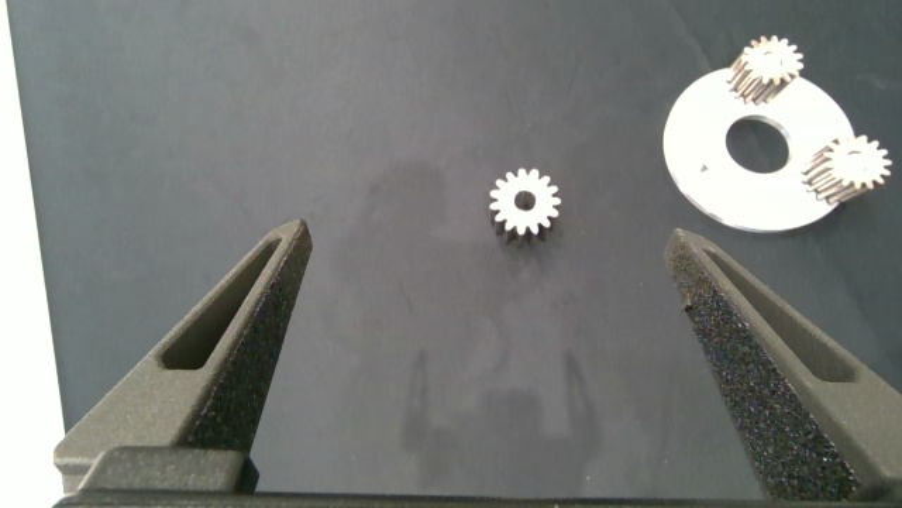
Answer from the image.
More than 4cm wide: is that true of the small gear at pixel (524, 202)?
Yes

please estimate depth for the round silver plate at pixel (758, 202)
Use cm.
34.3cm

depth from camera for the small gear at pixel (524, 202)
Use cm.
34.5cm

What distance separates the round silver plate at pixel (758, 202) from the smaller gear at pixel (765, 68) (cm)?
10.1cm

